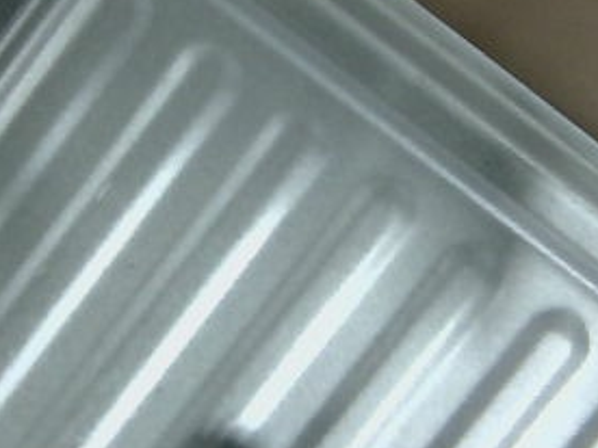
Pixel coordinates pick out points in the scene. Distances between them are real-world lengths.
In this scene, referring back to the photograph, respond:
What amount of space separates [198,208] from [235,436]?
0.043 metres

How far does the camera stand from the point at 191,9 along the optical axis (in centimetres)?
17.6

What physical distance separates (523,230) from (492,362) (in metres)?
0.025

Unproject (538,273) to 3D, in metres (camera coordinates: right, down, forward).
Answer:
(0.043, 0.009, 0.185)

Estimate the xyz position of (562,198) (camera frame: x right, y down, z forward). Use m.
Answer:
(0.047, -0.005, 0.182)

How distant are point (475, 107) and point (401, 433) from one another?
2.41 inches

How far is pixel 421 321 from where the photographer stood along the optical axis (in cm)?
18.6

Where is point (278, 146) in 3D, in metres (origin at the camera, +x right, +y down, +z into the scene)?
(-0.004, -0.014, 0.181)

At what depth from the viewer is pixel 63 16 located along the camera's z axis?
6.94 inches

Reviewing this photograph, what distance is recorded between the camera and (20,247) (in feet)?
0.601

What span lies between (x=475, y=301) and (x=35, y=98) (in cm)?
8.7

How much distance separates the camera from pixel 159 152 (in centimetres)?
18.1

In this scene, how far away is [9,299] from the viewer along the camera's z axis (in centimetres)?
18.5

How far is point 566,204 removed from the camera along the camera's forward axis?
182 millimetres

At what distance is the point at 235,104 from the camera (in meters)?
0.179

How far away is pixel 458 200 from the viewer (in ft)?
0.599

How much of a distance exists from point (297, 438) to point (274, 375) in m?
0.012
